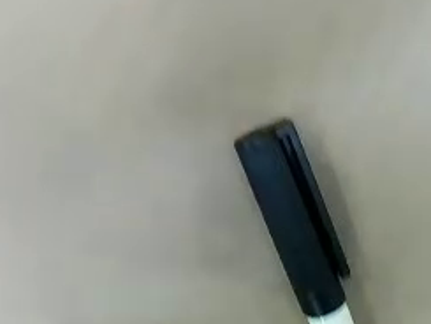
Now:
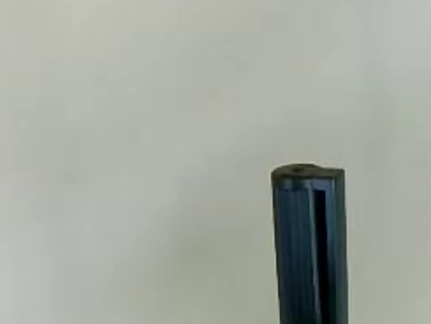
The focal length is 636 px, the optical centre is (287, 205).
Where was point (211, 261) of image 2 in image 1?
out of view
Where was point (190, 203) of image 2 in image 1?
[159, 267]
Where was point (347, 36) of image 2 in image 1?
out of view
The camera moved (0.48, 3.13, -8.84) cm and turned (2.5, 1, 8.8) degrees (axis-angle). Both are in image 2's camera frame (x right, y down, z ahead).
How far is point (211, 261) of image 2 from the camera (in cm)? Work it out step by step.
Match in image 1: out of view, so can't triangulate
Depth by eye ≈ 27.0 cm
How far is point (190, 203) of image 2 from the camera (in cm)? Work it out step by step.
Match in image 1: (159, 267)
Lens distortion: small
With the camera's turn undone = (159, 267) rotated by (-2.5, -1, -8.8) degrees = (160, 315)
Shift in y = 315 − 203 = 112 px
Pixels from centre = 315 − 205 = 110 px
Depth = (focal length × move down − pixels from centre × move ahead) / shift = (636 × 3.13 − 110 × (-8.84)) / 112 = (1990.68 − (-972.4)) / 112 = 2963.08 / 112 = 26.5 cm
